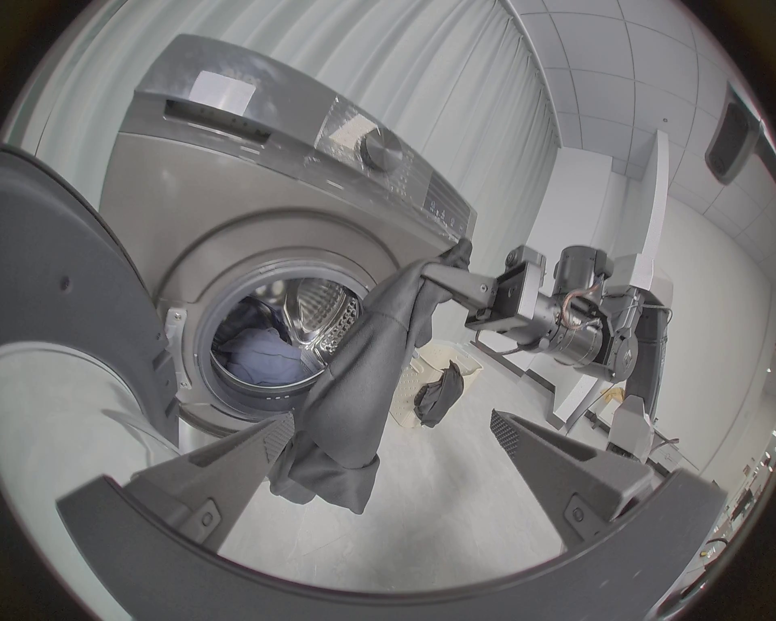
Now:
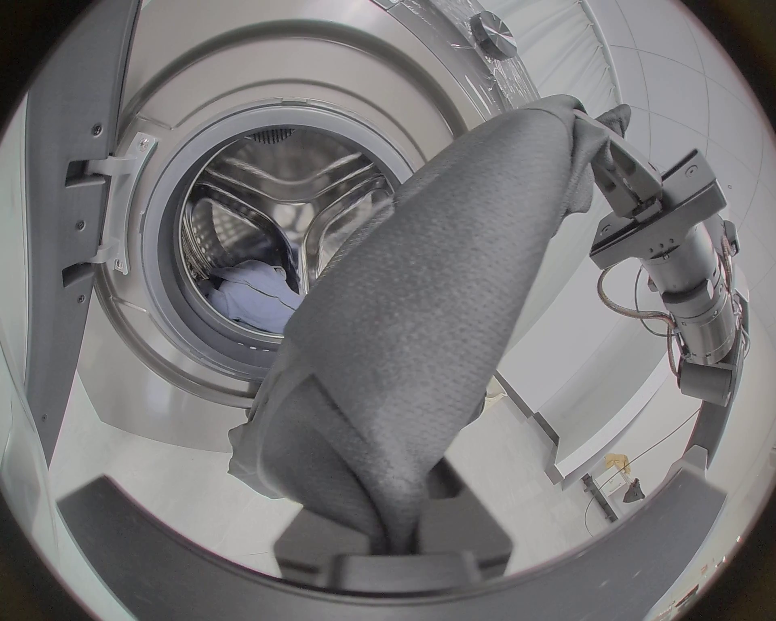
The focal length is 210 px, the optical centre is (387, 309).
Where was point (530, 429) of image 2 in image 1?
[526, 386]
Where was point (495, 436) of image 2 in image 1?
[491, 402]
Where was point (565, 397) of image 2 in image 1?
hidden
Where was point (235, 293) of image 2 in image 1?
[249, 362]
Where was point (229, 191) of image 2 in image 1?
hidden
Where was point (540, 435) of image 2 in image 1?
[537, 389]
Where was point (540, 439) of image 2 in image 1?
[538, 393]
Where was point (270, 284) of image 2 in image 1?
[271, 346]
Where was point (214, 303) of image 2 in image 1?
[239, 376]
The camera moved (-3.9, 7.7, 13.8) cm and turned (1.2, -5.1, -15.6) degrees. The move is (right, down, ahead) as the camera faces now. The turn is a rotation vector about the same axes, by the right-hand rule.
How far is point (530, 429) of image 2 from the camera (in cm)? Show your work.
In image 1: (526, 386)
Lens distortion: too large to triangulate
Depth by eye ≈ 161.0 cm
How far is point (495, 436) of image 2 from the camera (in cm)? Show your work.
In image 1: (491, 402)
Lens distortion: too large to triangulate
Depth by eye ≈ 114.1 cm
